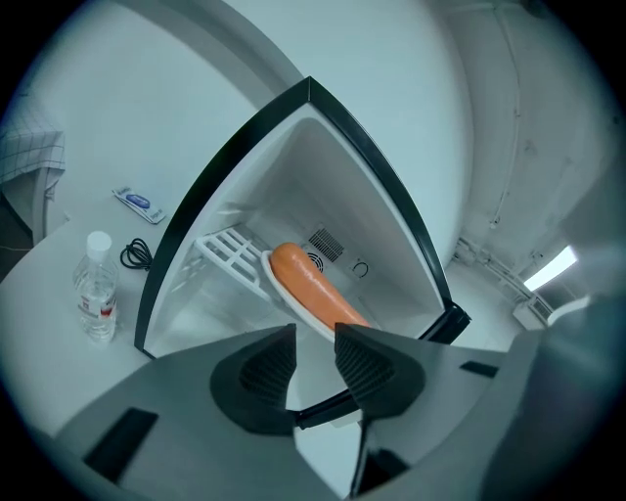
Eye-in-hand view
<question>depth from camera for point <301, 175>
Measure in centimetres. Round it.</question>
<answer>27 cm</answer>
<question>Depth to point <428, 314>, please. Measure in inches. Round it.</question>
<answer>9 in</answer>
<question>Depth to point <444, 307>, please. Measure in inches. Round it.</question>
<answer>9 in</answer>
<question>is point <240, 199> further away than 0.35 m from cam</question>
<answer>no</answer>
